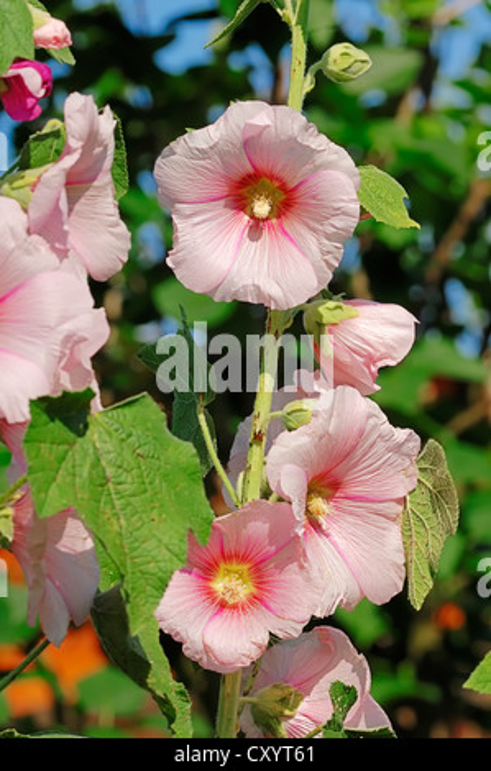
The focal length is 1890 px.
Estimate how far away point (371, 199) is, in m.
0.95
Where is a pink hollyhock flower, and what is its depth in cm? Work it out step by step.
Location: (348, 496)
Edges: (337, 387), (358, 601)
Apparent size = sqrt((358 - 337)^2 + (601 - 387)^2) = 215 px
Physical size: about 10.3 cm
Depth = focal length * physical size / apparent size = 1890 * 10.3 / 215 = 90.5 cm
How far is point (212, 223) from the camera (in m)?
0.93
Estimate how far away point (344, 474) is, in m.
0.92
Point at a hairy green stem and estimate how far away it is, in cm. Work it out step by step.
Location: (263, 387)
Edges: (224, 735), (302, 0)
Apparent size = sqrt((302 - 224)^2 + (735 - 0)^2) = 739 px
Physical size: about 35.8 cm
Depth = focal length * physical size / apparent size = 1890 * 35.8 / 739 = 91.6 cm
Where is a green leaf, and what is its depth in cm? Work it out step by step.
Location: (123, 506)
Edges: (84, 394), (186, 729)
Apparent size = sqrt((186 - 84)^2 + (729 - 394)^2) = 350 px
Physical size: about 15.2 cm
Depth = focal length * physical size / apparent size = 1890 * 15.2 / 350 = 82.1 cm
